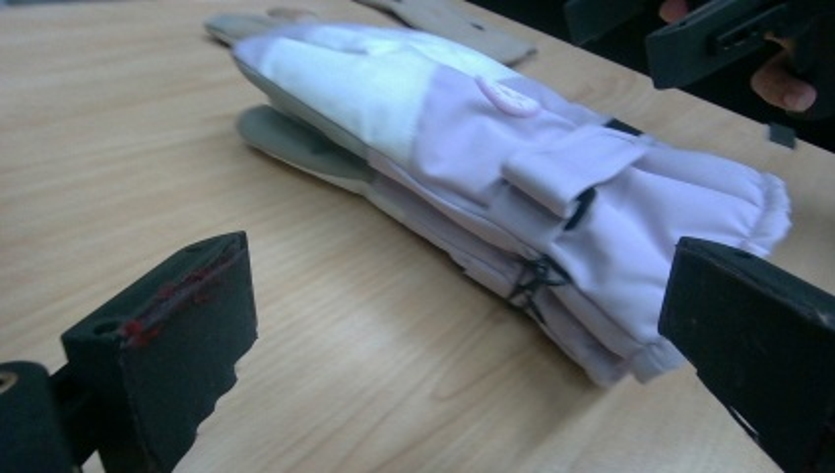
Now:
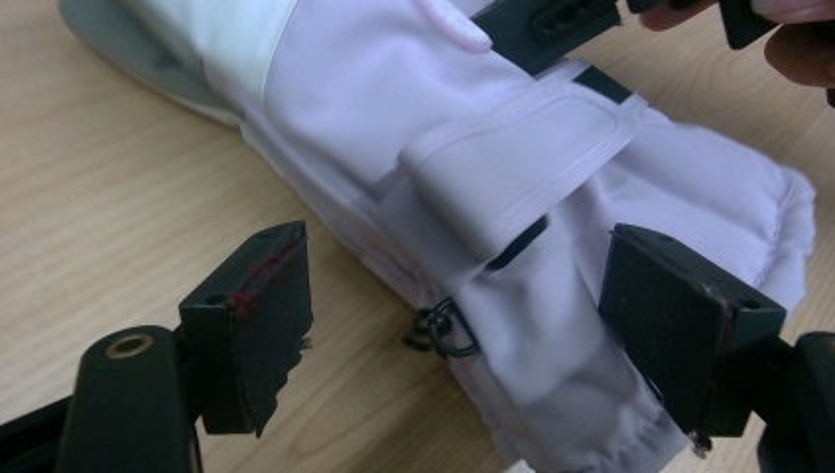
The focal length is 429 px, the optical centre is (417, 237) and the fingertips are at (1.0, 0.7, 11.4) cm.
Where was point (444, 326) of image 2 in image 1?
[543, 270]
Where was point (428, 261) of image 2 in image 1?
[525, 232]
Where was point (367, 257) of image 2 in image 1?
[473, 259]
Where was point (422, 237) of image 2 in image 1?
[518, 218]
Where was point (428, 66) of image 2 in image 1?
[501, 129]
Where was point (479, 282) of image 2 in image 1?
[559, 240]
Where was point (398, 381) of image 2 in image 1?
[501, 353]
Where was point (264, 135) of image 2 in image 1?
[403, 184]
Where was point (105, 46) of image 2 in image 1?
[272, 145]
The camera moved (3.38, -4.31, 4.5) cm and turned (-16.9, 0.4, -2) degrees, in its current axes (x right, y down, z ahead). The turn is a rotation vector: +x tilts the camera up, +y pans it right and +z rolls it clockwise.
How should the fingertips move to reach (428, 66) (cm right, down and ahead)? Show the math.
In image 1: (501, 129)
Lens distortion: small
With the camera's turn undone = (501, 129) rotated by (16.9, -0.4, 2) degrees = (515, -17)
Parallax in x = 515 − 428 = 87 px
Pixels from centre = 515 − 417 = 98 px
Depth = (focal length × move right − pixels from centre × move ahead) / parallax = (429 × 3.38 − 98 × 4.5) / 87 = (1450.02 − 441) / 87 = 1009.02 / 87 = 11.6 cm
Right of the camera = (x − centre x) × depth / focal length = (428 − 417) × 11.6 / 429 = 0.3 cm
Down from the camera = (y − centre y) × depth / focal length = (66 − 237) × 11.6 / 429 = -4.6 cm
From the fingertips = (right, down, depth) − fingertips = (0.3, -4.6, 11.6) − (1.0, 0.7, 11.4) = (-0.7, -5.3, 0.2) cm
Between the fingers? no
